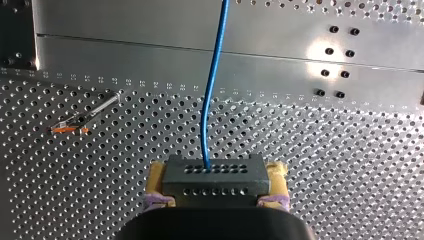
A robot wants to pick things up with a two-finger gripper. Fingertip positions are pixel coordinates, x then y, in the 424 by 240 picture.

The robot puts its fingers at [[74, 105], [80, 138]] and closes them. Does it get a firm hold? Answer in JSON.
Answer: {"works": true}

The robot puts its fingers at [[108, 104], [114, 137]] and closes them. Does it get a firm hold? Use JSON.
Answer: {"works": false, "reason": "misses"}

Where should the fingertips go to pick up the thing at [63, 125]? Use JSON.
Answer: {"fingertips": [[44, 120], [112, 126]]}

